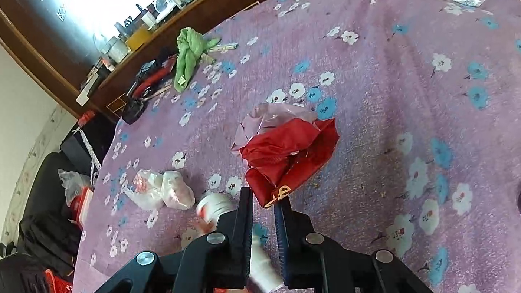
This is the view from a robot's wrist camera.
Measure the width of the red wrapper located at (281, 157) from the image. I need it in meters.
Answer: 0.030 m
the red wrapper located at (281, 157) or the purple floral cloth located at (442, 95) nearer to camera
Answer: the red wrapper
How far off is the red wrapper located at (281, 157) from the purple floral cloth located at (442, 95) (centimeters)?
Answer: 15.6 cm
